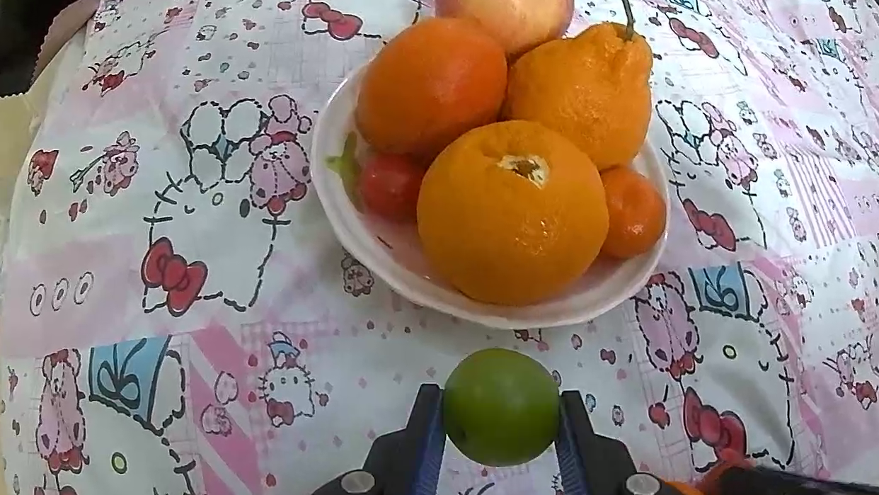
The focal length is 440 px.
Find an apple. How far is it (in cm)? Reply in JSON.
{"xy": [501, 397], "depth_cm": 10.7}
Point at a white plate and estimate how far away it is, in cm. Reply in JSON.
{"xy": [387, 247], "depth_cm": 19.4}
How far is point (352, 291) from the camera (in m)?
0.193
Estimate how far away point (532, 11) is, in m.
0.194
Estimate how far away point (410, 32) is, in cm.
17.8
